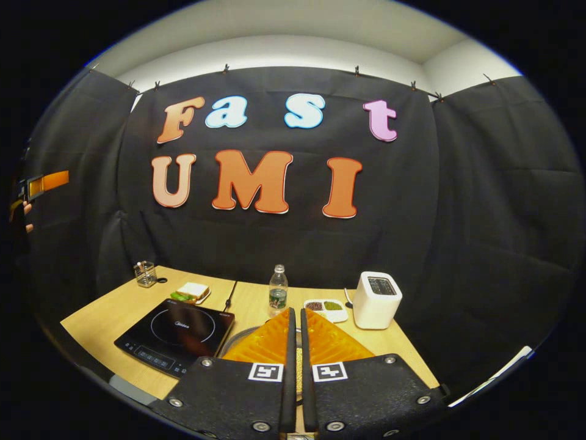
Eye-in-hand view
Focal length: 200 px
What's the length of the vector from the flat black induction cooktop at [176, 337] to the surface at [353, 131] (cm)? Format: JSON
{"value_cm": 109.4}
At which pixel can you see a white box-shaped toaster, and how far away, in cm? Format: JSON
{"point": [376, 299], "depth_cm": 48.5}
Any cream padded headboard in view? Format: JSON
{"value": false}
